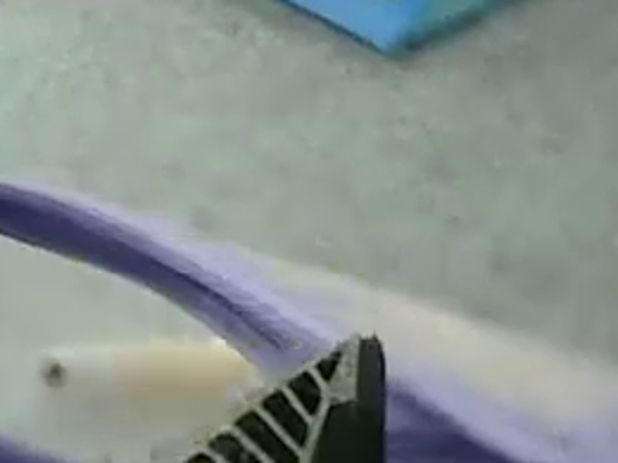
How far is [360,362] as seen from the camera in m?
0.122

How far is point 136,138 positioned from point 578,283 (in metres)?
0.207

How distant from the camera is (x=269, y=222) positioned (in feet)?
1.346

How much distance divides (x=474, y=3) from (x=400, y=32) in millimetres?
42

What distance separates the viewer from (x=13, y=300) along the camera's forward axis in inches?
16.02

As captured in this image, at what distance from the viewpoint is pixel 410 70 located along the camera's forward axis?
464 mm

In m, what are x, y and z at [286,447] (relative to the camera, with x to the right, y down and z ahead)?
(-0.002, 0.021, 0.110)

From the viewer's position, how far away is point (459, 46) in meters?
0.468

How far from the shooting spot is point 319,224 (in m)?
0.403

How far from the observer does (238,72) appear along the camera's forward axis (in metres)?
0.490

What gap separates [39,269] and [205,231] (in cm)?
6.1

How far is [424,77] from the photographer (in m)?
0.457

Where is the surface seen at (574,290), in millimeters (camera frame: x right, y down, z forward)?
(88, 20, 351)

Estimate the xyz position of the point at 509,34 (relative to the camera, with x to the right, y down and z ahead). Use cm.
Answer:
(8.9, -8.8, 46.8)

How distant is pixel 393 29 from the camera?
18.65 inches
